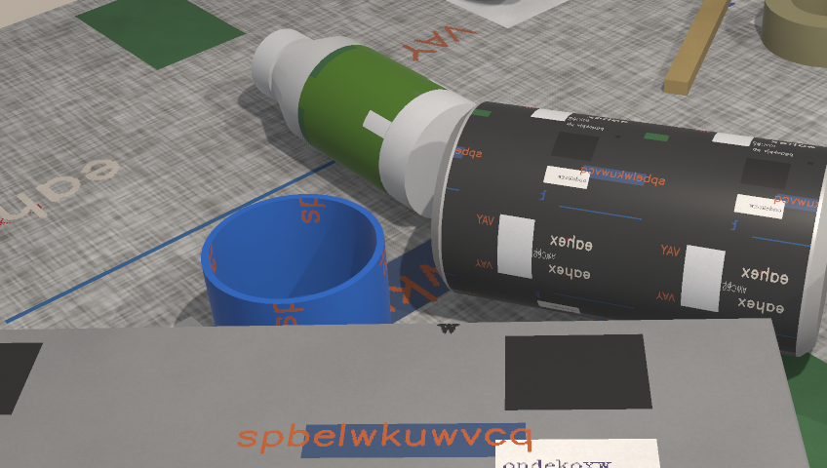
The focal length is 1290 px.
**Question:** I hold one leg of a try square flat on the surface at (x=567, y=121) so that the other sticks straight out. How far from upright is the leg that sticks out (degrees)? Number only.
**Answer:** 8

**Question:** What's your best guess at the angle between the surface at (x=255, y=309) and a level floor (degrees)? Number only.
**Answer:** 90

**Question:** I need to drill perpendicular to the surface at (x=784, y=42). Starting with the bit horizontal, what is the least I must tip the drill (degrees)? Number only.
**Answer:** 0

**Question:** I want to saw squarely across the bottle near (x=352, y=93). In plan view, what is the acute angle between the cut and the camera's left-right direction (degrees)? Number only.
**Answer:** 37

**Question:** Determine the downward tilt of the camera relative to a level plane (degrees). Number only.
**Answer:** 36

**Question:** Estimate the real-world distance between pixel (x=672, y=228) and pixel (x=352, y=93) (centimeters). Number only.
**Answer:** 15.2

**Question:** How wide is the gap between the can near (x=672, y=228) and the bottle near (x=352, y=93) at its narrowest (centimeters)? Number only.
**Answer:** 1.6

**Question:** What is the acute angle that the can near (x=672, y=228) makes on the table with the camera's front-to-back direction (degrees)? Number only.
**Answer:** 66

